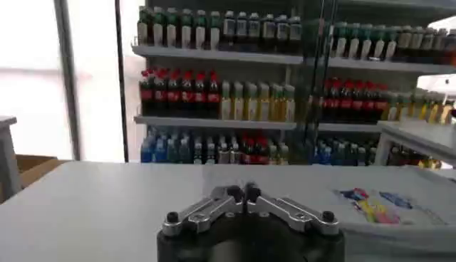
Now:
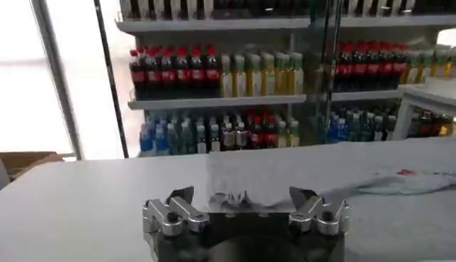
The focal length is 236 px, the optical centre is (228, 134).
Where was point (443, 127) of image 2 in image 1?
[420, 163]
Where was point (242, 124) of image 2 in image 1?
[236, 146]
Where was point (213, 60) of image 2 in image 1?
[214, 86]
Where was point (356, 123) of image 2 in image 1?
[341, 152]
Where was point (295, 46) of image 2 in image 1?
[290, 80]
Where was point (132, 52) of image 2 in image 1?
[143, 72]
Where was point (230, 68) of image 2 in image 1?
[229, 94]
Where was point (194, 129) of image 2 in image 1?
[192, 146]
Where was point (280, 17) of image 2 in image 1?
[276, 54]
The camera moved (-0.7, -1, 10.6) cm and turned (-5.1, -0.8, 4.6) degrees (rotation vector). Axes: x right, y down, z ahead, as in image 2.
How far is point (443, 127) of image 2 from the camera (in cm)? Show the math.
In image 1: (420, 163)
Lens distortion: small
Corrected for the turn = (420, 163) rotated by (5.1, 0.8, -4.6) degrees = (426, 126)
Parallax in x = 426 − 443 = -17 px
Pixels from centre = 426 − 228 = 198 px
Depth = (focal length × move right − pixels from centre × move ahead) ÷ parallax = (236 × (-0.7) − 198 × 10.6) ÷ (-17) = (-165.2 − 2098.8) ÷ (-17) = -2264 ÷ (-17) = 133.2 cm
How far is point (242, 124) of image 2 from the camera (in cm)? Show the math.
In image 1: (236, 146)
Lens distortion: small
Corrected for the turn = (236, 146) rotated by (5.1, 0.8, -4.6) degrees = (239, 124)
Parallax in x = 239 − 242 = -3 px, too small to triangulate
Depth ≈ 124.1 cm
